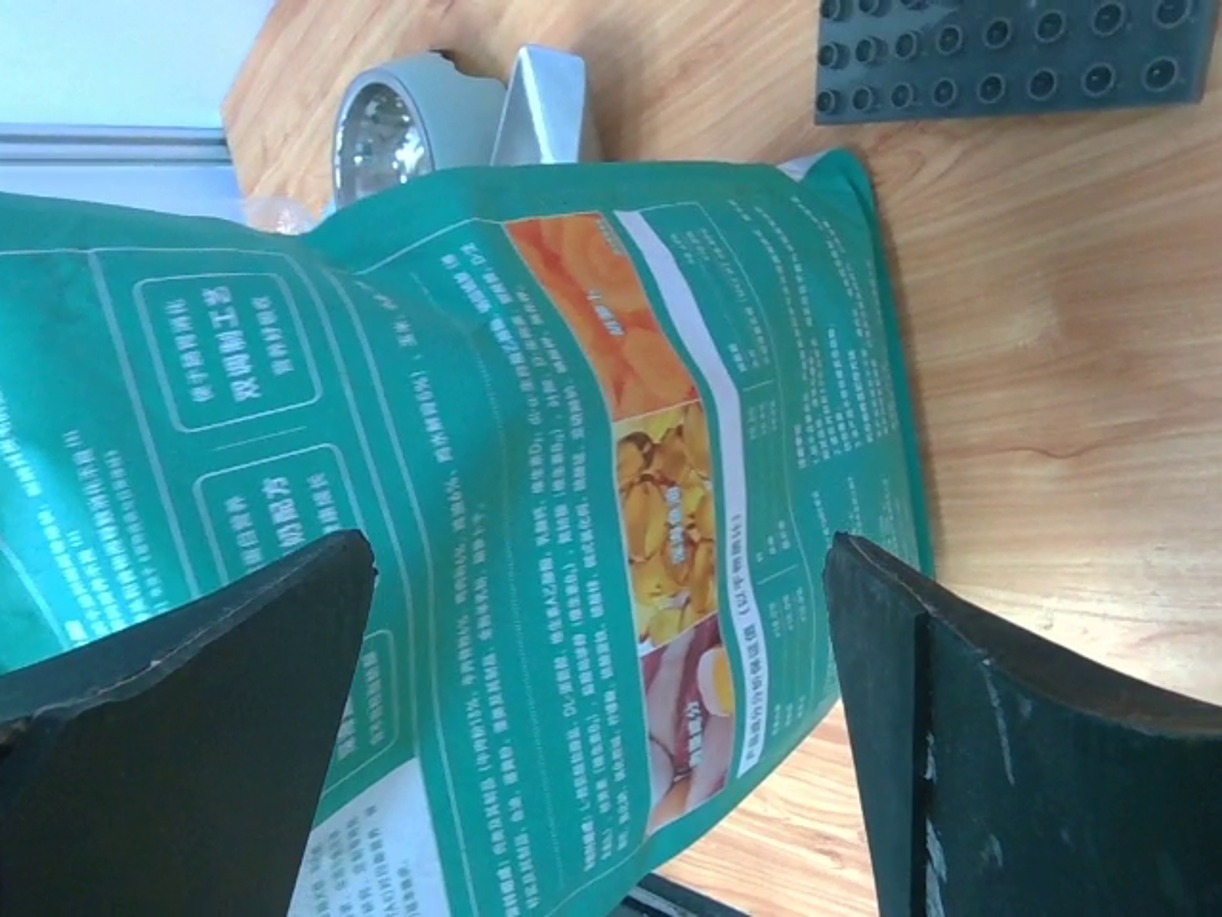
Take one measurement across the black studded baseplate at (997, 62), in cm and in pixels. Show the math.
Real size ≈ 12.6 cm
Opposite edges: (818, 62), (1207, 62)
Size in pixels = 1207 - 818 = 389 px
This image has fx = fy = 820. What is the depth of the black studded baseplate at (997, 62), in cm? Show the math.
Depth = focal length · real size / size in pixels = 820 · 12.6 / 389 = 26.6 cm
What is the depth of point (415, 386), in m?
0.172
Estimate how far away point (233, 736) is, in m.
0.099
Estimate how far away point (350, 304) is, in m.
0.169
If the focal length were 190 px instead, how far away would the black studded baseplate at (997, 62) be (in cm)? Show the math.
Depth = focal length · real size / size in pixels = 190 · 12.6 / 389 = 6.2 cm
